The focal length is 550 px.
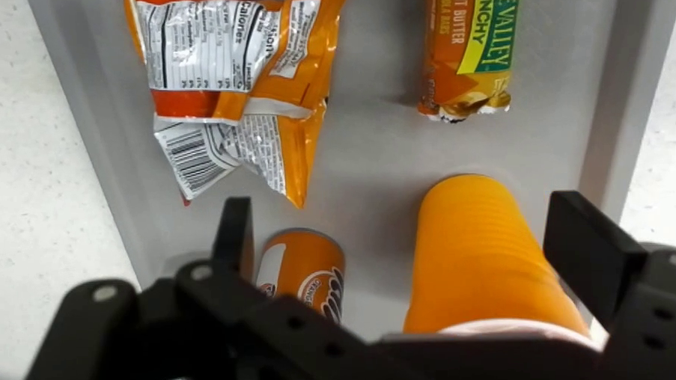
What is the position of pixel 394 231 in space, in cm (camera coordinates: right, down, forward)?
(3.6, 2.6, 35.8)

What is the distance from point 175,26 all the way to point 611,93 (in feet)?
0.719

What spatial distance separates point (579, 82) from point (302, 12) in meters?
0.149

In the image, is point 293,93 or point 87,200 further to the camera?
point 87,200

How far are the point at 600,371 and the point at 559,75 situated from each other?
0.765ft

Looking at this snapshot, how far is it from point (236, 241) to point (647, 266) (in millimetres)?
87

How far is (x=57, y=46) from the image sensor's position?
276mm

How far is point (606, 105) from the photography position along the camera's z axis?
0.949 ft

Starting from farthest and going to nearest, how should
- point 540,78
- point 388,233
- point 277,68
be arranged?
point 388,233 → point 540,78 → point 277,68

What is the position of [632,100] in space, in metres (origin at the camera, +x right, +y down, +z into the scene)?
(0.144, -0.044, 0.278)

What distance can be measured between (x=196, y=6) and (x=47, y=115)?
0.465ft

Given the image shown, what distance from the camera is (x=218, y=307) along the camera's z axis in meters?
0.101

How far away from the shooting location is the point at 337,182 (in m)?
0.337

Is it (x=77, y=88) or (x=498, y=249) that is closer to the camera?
(x=498, y=249)

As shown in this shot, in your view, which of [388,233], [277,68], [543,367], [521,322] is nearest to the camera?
[543,367]

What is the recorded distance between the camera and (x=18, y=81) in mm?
309

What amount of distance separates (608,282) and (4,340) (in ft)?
1.653

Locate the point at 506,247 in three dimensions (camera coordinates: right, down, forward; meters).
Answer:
(0.079, 0.027, 0.267)

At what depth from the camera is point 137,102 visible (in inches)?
12.24

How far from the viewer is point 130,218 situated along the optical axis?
0.350 m

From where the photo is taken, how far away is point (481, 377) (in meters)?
0.089

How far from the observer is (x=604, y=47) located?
0.274 metres
